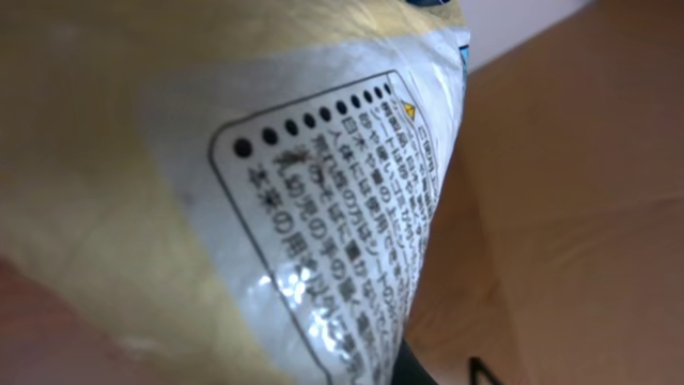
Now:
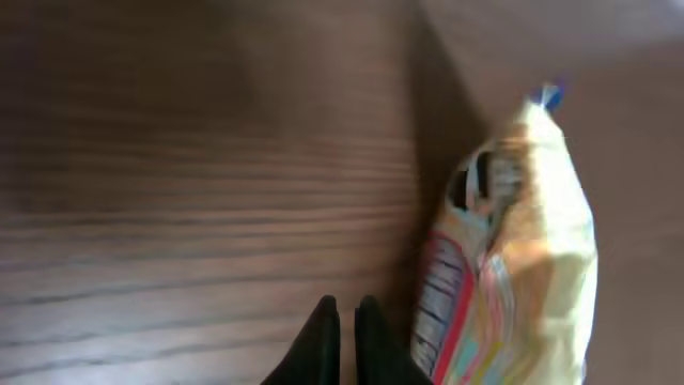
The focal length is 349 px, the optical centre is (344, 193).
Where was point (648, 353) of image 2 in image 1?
[451, 286]
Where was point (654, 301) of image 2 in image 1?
[444, 252]
